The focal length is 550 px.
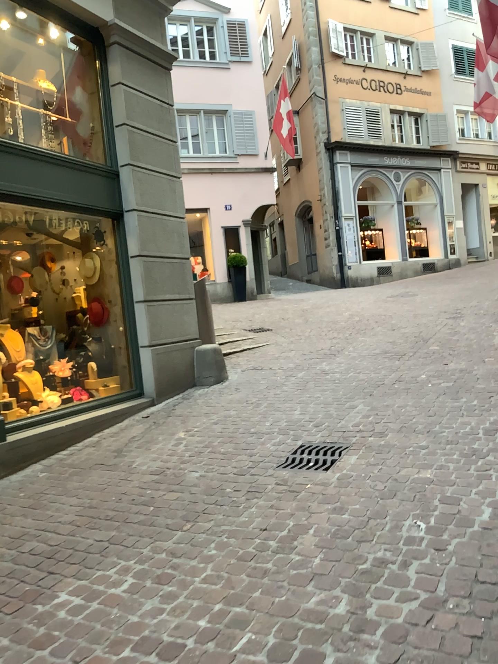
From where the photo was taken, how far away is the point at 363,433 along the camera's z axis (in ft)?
13.0

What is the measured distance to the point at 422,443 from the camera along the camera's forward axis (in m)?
3.56

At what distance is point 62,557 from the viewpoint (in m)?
2.74

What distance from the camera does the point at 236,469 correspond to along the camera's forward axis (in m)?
3.63

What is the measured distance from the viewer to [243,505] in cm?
304

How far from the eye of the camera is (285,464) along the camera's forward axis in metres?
3.59

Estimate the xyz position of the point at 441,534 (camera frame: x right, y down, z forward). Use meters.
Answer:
(0.85, 0.92, 2.43)

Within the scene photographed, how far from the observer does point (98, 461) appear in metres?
4.15

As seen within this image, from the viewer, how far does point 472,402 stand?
426cm

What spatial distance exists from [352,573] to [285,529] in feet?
1.72

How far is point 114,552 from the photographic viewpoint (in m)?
2.72

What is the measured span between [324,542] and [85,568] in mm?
1126

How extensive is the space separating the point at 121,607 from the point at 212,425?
2.48 metres

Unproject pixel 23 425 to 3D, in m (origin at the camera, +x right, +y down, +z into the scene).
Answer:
(-1.94, 0.87, 4.78)

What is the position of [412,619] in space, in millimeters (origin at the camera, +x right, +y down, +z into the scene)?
(565, 1014, 1905)

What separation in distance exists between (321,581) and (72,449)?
9.64 ft
